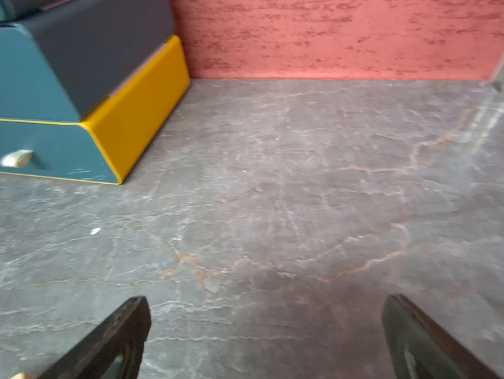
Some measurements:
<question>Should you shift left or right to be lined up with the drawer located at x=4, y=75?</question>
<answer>Going by the photo, left.</answer>
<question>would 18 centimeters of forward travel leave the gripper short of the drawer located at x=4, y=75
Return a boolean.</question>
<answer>false</answer>
